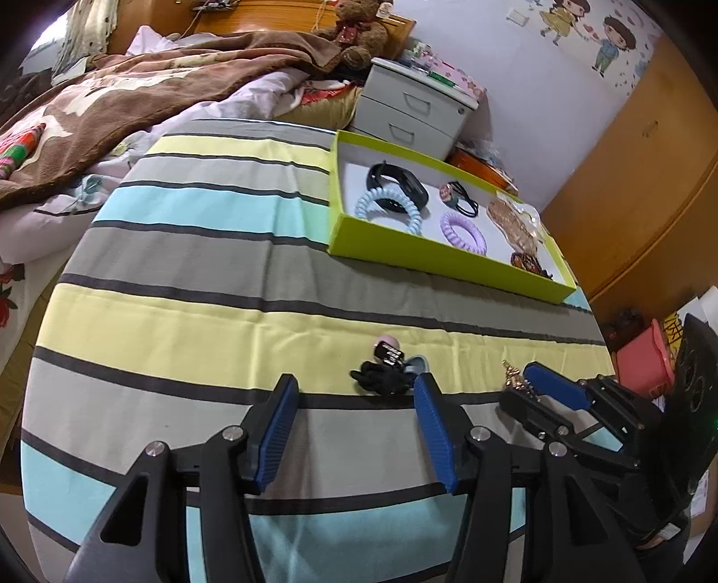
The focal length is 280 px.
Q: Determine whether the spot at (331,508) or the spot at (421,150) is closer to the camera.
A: the spot at (331,508)
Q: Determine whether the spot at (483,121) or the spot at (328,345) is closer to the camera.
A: the spot at (328,345)
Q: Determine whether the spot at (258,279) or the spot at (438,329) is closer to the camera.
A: the spot at (258,279)
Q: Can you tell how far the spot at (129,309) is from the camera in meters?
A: 0.115 m
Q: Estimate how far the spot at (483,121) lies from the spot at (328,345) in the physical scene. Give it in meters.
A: 1.434 m
